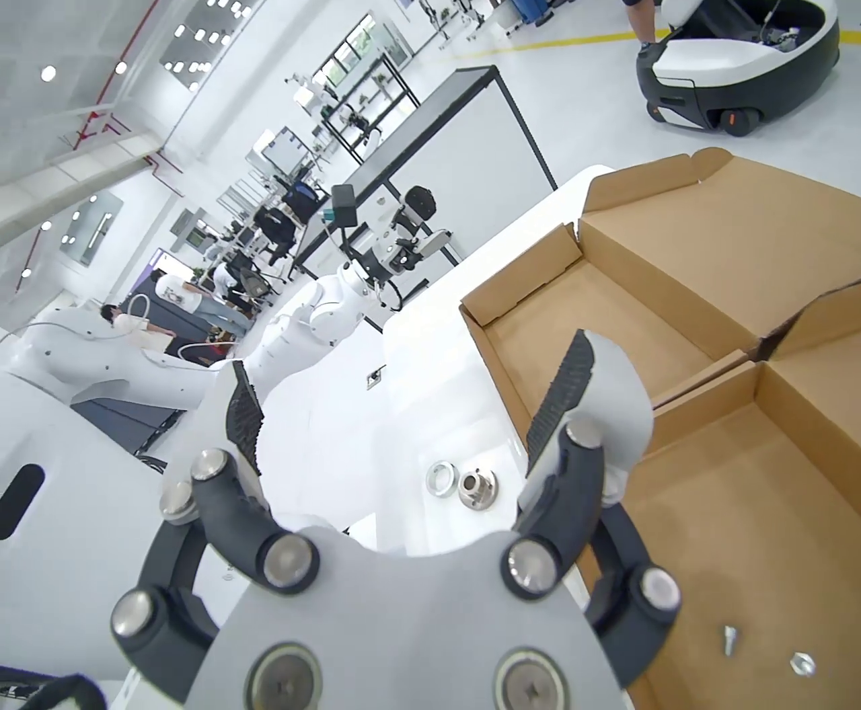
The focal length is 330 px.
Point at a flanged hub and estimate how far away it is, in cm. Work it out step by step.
Location: (477, 489)
Opposite edges: (477, 468), (477, 510)
Size in the image = 510 - 468 = 42 px
Real size ≈ 5.1 cm
Depth = focal length · real size / size in the image = 330 · 5.1 / 42 = 40.1 cm
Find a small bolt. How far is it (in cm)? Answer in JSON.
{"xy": [728, 639], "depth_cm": 20.3}
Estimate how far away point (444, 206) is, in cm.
90.1
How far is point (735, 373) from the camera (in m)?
0.25
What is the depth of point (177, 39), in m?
4.53
